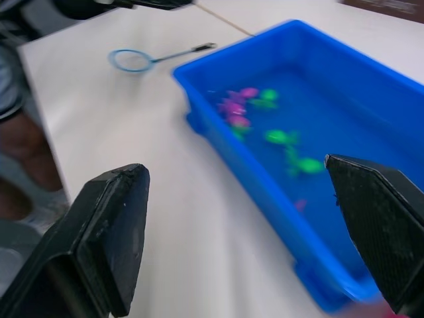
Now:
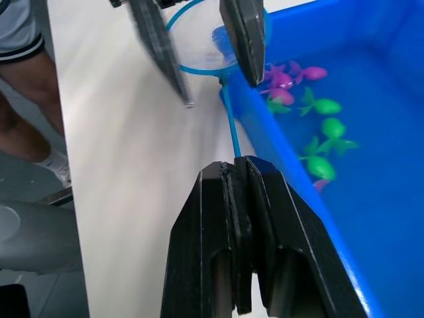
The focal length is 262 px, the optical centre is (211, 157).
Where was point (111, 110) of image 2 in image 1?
[99, 143]
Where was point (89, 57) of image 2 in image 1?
[74, 105]
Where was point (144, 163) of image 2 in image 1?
hidden
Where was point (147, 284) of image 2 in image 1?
[148, 268]
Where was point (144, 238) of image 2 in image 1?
hidden
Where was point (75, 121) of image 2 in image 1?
[69, 156]
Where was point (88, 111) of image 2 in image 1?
[79, 147]
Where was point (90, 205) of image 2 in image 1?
hidden
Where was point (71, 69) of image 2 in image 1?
[60, 116]
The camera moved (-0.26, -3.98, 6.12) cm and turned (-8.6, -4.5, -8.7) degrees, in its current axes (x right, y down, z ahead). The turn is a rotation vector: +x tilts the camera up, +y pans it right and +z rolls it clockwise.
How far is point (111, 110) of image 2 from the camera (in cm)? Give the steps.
In image 1: (99, 143)
Lens distortion: small
Corrected for the turn = (99, 143) rotated by (8.6, 4.5, 8.7) degrees = (127, 89)
Disparity in y = 89 - 110 = -21 px
Pixels from centre = 89 - 157 = -68 px
Depth = (focal length × move down - pixels from centre × move ahead) / disparity = (262 × (-3.98) - (-68) × 6.12) / (-21) = (-1042.76 - (-416.16)) / (-21) = -626.6 / (-21) = 29.8 cm
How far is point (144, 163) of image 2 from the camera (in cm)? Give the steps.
In image 1: hidden, so can't triangulate
Depth ≈ 25.3 cm
